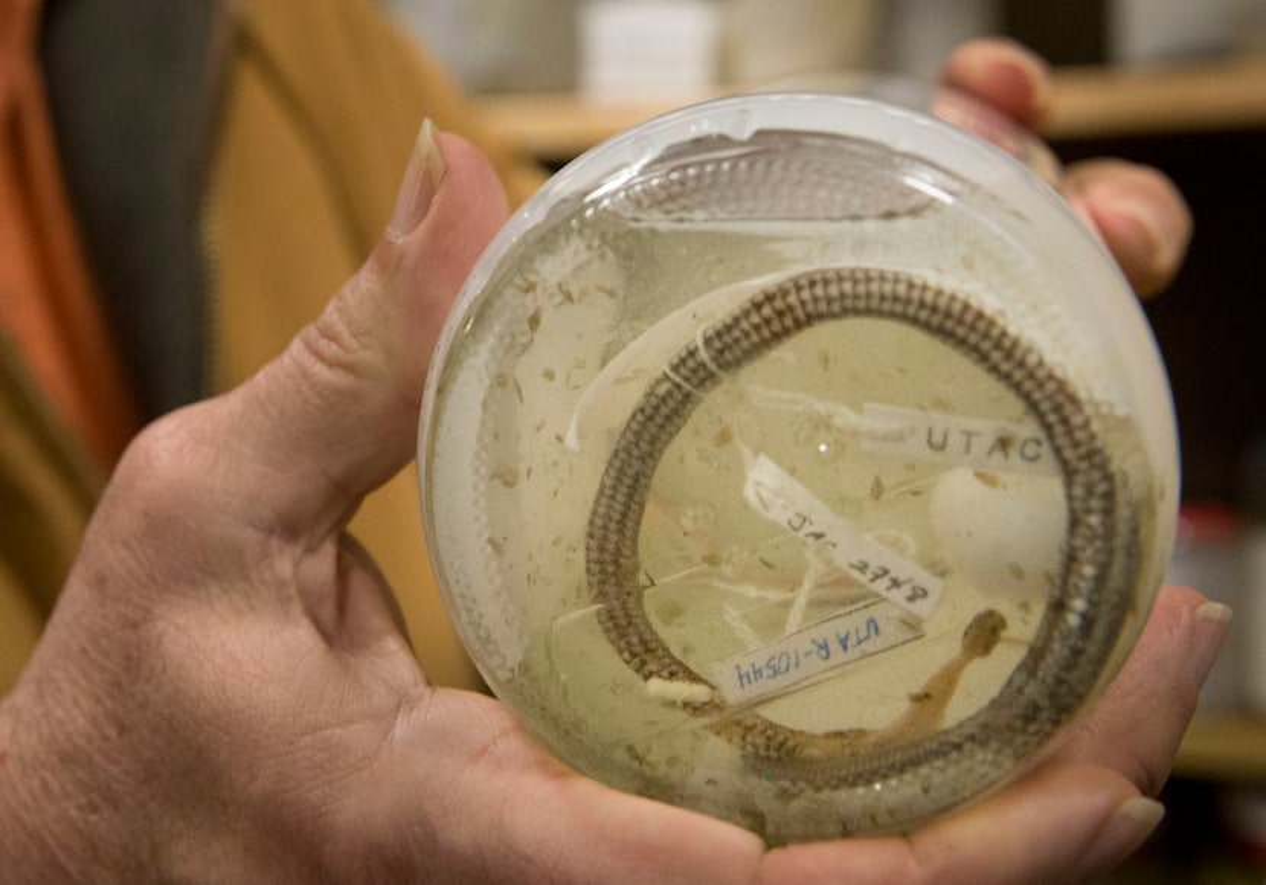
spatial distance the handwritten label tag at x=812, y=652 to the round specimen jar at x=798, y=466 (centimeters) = 2.8
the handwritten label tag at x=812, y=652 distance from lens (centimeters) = 27.2
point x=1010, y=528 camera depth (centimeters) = 26.5
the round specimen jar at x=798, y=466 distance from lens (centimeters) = 26.9
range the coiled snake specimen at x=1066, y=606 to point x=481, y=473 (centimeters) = 9.1
